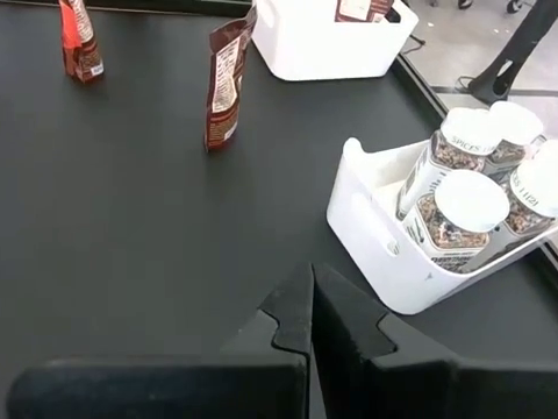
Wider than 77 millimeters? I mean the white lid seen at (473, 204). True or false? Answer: false
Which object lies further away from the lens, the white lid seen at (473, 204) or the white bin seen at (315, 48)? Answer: white bin
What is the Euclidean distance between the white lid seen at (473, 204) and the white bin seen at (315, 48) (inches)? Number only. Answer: 11.9
